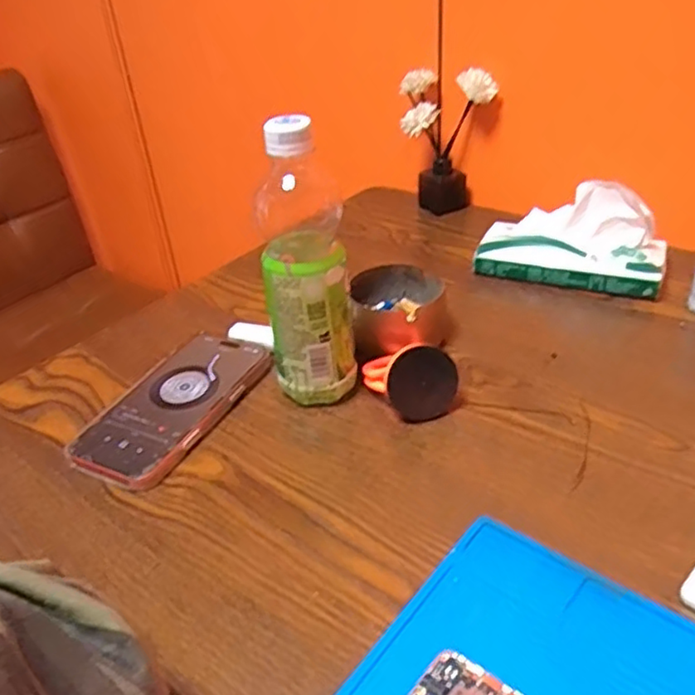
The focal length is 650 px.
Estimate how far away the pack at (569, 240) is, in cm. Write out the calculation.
Opposite edges: (480, 239), (666, 267)
Physical size across the line of sight ≈ 18.2 cm
Size in pixels = √((666 − 480)² + (267 − 239)²) = 188 px
Depth = focal length × physical size ÷ size in pixels = 650 × 18.2 ÷ 188 = 62.9 cm
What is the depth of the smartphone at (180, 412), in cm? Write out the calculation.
Opposite edges: (102, 480), (241, 341)
Physical size across the line of sight ≈ 15.4 cm
Size in pixels = √((241 − 102)² + (480 − 341)²) = 197 px
Depth = focal length × physical size ÷ size in pixels = 650 × 15.4 ÷ 197 = 50.8 cm
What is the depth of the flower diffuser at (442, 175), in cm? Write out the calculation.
Opposite edges: (432, 70), (432, 213)
Physical size across the line of sight ≈ 17.0 cm
Size in pixels = 213 − 70 = 143 px
Depth = focal length × physical size ÷ size in pixels = 650 × 17.0 ÷ 143 = 77.3 cm
